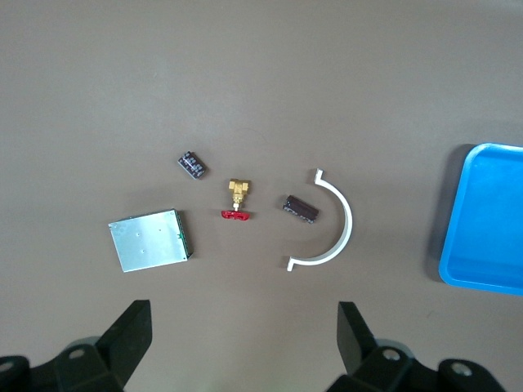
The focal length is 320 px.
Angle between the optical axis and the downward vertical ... 10°
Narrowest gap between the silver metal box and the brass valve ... 9.9 cm
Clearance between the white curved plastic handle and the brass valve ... 11.2 cm
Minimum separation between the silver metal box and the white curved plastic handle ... 18.0 cm
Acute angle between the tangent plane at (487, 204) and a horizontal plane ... 0°
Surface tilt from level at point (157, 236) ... 0°
